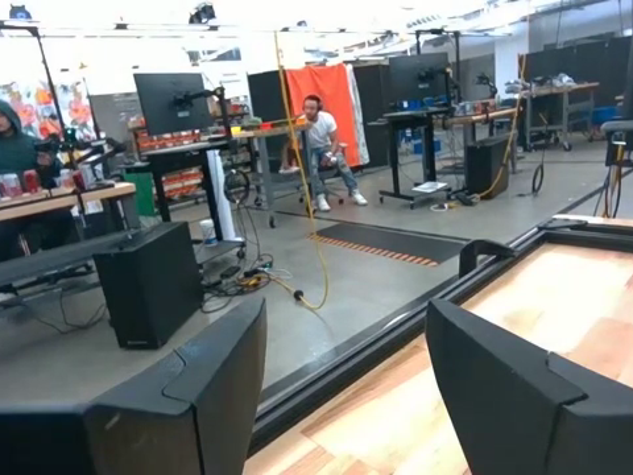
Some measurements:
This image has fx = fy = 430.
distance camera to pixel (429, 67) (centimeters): 354
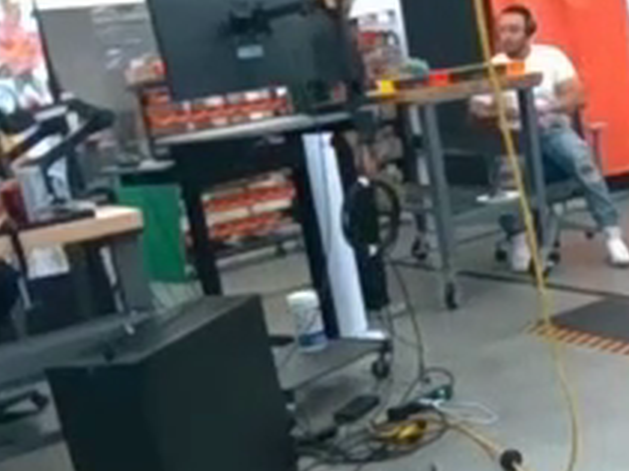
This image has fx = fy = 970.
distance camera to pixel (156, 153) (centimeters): 328
